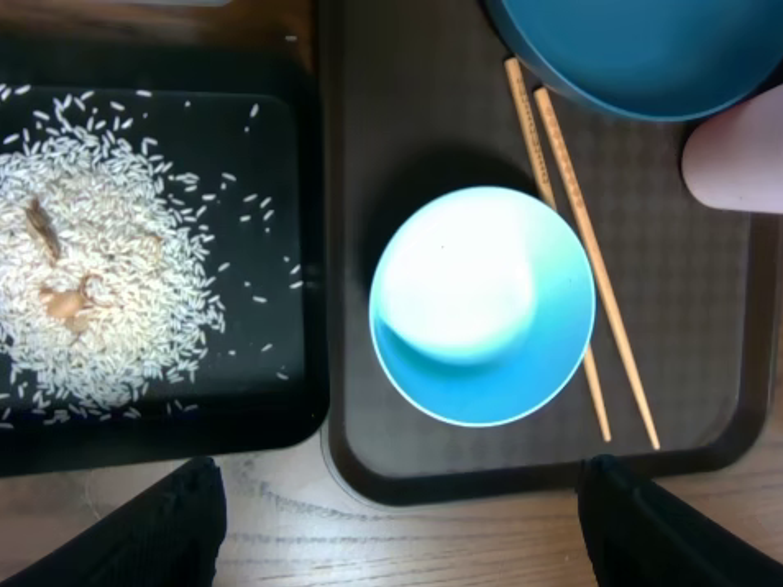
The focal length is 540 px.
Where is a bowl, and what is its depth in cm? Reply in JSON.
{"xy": [483, 281], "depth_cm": 31.1}
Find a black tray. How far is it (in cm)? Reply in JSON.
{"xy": [260, 412], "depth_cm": 28.9}
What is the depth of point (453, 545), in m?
0.329
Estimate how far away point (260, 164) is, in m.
0.280
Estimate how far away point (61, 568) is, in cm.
6.0
